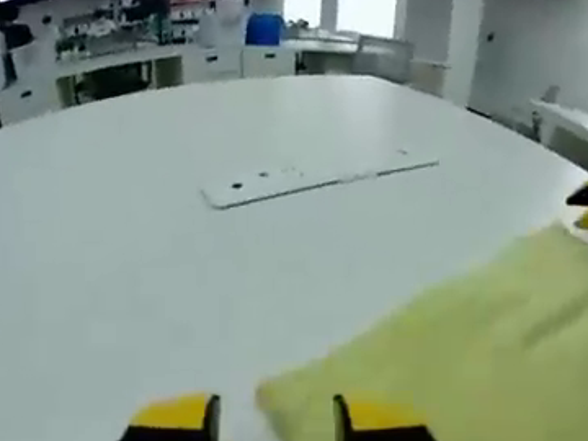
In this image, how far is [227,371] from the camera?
159mm

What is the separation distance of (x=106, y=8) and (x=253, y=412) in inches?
251.55

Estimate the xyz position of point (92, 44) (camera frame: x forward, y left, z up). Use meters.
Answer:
(3.050, 2.206, 2.054)

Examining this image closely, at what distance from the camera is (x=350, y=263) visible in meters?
0.24

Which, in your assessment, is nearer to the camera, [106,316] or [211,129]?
[106,316]

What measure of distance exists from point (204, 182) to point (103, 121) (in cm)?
35.3

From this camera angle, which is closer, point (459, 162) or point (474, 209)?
point (474, 209)

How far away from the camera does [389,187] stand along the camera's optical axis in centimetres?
35.2

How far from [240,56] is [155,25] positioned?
147.83 inches

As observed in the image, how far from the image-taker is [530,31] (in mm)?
3326

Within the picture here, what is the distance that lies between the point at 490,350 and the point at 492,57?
5270 millimetres

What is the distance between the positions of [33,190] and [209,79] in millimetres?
1959

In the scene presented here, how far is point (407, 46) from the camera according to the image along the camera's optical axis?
2384 mm

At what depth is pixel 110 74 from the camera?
8.208 feet

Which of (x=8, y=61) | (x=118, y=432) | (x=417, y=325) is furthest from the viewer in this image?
(x=8, y=61)

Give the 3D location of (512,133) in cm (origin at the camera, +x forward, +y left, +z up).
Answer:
(68.2, -51.5, 21.7)

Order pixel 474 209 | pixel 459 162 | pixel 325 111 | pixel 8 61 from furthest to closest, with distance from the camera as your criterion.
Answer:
1. pixel 8 61
2. pixel 325 111
3. pixel 459 162
4. pixel 474 209

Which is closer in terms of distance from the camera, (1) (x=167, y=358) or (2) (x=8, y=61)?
(1) (x=167, y=358)

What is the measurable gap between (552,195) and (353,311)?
0.41 meters

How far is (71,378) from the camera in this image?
141mm

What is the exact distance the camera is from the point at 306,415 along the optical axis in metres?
0.14

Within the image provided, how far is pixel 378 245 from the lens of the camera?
10.26 inches

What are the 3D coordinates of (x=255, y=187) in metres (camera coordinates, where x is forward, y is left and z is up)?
(0.326, 0.036, 0.032)
